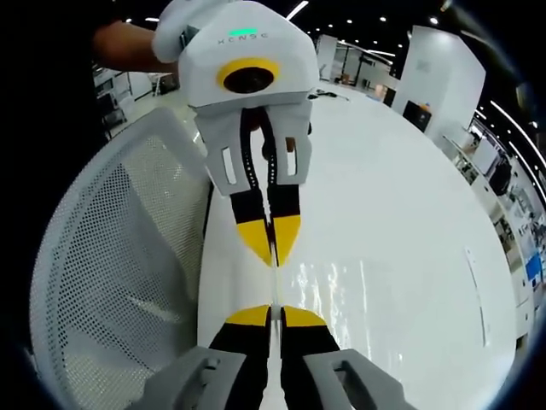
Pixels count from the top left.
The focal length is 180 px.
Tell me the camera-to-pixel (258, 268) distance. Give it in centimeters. 21.3
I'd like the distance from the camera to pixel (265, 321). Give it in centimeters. 8.4
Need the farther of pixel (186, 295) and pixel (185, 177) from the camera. pixel (185, 177)
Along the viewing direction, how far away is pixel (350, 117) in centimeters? 61.7
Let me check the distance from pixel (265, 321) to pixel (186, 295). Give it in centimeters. 15.1
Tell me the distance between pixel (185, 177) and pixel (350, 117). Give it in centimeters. 68.7
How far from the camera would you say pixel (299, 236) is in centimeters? 24.7
